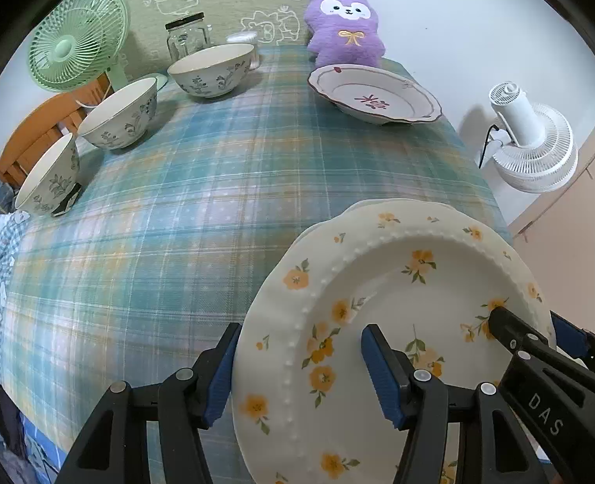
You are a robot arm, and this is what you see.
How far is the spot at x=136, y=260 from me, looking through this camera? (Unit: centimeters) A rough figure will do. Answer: Approximately 17 cm.
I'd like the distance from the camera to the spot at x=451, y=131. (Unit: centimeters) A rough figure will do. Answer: 26 cm, roughly.
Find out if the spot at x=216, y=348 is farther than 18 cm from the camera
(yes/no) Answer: no
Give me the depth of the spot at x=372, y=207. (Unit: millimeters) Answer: It's about 134 mm away.
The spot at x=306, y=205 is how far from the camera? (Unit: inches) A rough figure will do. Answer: It's roughly 8 in from the lens.
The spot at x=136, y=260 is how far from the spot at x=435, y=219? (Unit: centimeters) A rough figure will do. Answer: It comes to 23 cm.
